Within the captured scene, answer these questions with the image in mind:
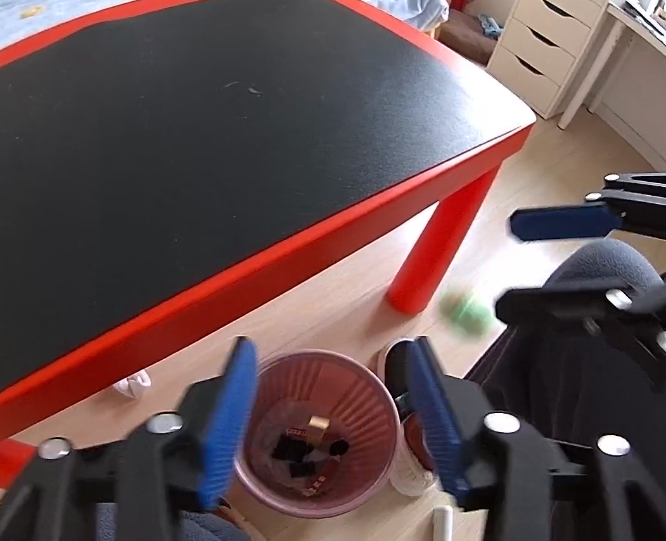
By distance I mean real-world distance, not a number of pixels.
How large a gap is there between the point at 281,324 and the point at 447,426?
656mm

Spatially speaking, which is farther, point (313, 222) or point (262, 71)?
point (262, 71)

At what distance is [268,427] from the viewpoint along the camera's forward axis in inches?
23.09

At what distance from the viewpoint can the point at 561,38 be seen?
112.3 cm

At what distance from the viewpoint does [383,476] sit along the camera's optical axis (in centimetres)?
40.9

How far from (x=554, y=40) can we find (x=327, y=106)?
140.9 cm

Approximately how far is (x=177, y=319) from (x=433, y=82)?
36.4cm

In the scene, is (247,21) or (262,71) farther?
(247,21)

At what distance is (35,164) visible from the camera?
24.1 centimetres

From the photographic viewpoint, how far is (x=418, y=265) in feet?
2.194

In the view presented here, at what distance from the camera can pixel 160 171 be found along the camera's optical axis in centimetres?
25.7

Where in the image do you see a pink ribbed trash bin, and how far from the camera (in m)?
(321, 436), 0.599 m

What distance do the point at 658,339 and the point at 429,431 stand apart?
8.3 centimetres

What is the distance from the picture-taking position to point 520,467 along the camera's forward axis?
63 mm

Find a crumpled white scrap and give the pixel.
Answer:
(134,386)

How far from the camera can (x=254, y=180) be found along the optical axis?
26.6cm

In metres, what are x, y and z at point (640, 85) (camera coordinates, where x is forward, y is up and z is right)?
(1.321, 0.898, 1.536)

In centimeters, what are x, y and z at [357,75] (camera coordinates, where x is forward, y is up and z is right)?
(37.2, 20.4, 2.6)
